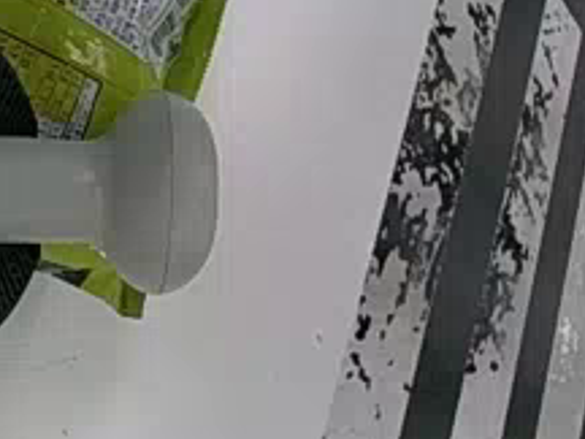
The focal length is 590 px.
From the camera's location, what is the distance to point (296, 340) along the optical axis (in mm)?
408

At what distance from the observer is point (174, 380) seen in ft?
1.10

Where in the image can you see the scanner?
(6, 191)

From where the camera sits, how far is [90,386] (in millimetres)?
296

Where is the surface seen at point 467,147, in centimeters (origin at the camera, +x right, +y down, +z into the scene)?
(59.4, -25.2, 210.3)

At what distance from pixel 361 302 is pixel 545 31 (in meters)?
1.55

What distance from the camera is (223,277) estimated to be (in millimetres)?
356

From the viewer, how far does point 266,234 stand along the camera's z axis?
38.0cm

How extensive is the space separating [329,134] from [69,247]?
23.3 centimetres

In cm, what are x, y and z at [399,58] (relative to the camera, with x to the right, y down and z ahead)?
(8.4, -12.9, 47.6)

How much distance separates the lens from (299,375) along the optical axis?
1.350 ft

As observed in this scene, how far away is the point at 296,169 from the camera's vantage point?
397mm

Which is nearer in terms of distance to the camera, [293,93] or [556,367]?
[293,93]

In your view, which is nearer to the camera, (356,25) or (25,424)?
(25,424)

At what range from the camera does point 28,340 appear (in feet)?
0.88

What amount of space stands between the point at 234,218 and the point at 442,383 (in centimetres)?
189.2

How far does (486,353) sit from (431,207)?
692mm

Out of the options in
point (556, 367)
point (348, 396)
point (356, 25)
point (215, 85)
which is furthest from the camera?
point (556, 367)
